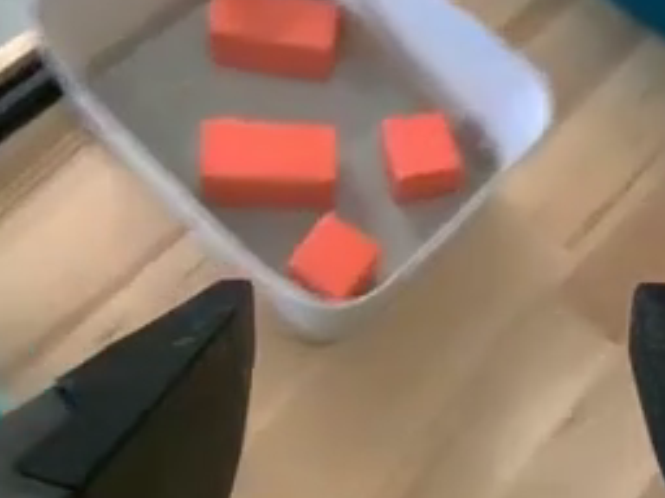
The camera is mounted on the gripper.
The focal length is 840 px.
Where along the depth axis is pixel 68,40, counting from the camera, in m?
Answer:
0.380 metres
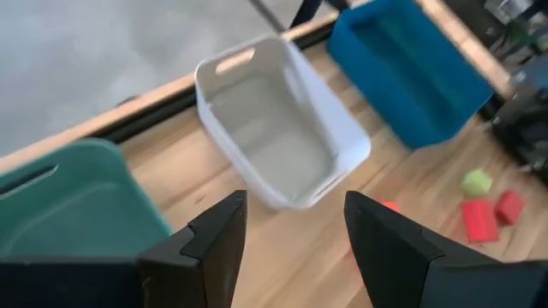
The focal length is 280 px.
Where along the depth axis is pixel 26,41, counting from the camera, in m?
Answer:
1.166 metres
